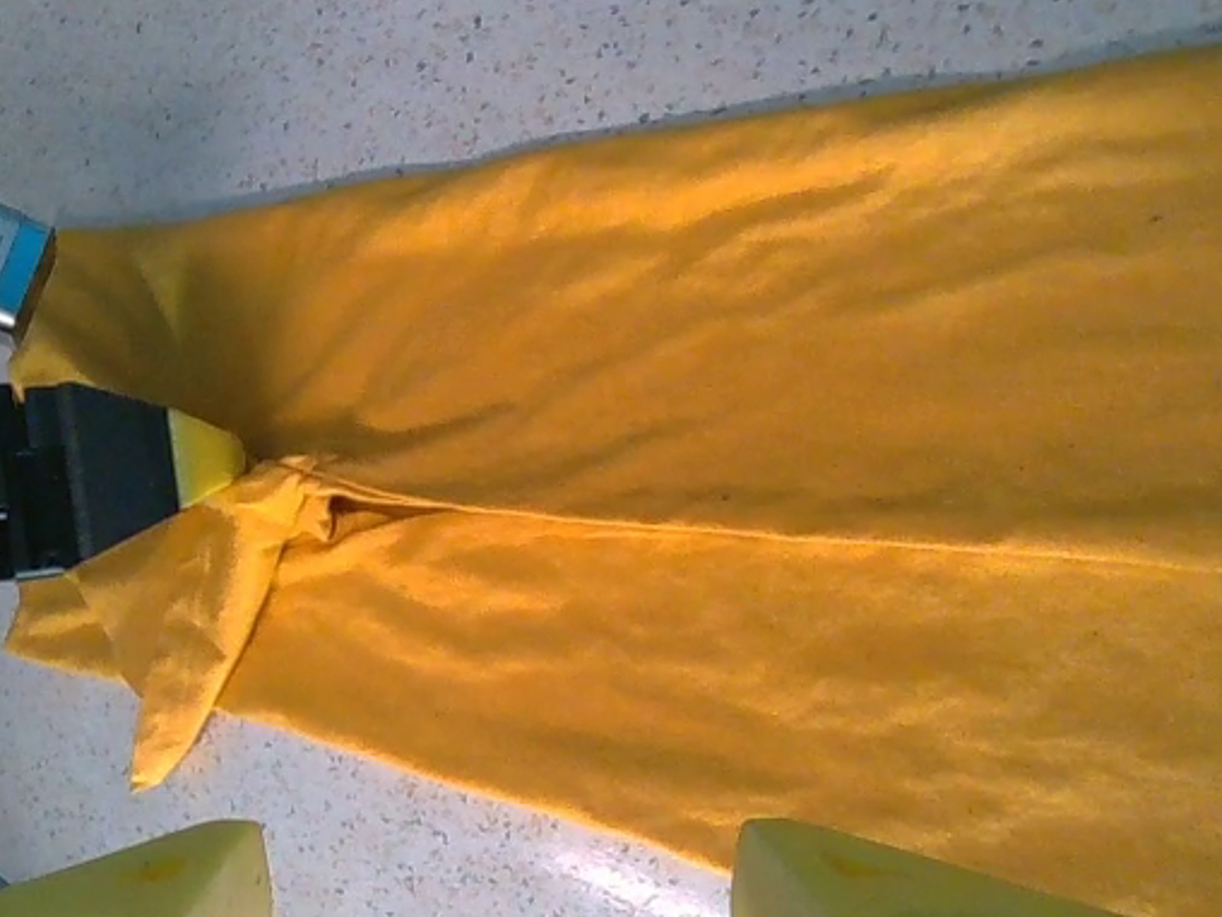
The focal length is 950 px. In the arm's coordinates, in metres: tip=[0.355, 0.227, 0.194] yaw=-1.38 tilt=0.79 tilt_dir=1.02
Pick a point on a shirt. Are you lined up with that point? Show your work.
Shirt: pixel (674, 410)
Spot straight below the gripper: (915, 673)
Gap right in the image ≈ -0.064 m
Gap up in the image ≈ 0.073 m
Image right, in the arm's axes = (cos(yaw), sin(yaw)) = (cos(-1.38), sin(-1.38)) = (0.190, -0.982)
Image up, in the arm's axes = (-sin(yaw), cos(yaw)) = (0.982, 0.190)
Move = gap right × image right + gap up × image up = -0.064 × (0.190, -0.982) + 0.073 × (0.982, 0.190) = (0.060, 0.077) m
New position = tip + move = (0.355, 0.227) + (0.060, 0.077) = (0.415, 0.304) m
Length of the move = √(0.060² + 0.077²) = 0.098 m
Lined up (within 0.02 m)? 0.098 ≥ 0.02, so no
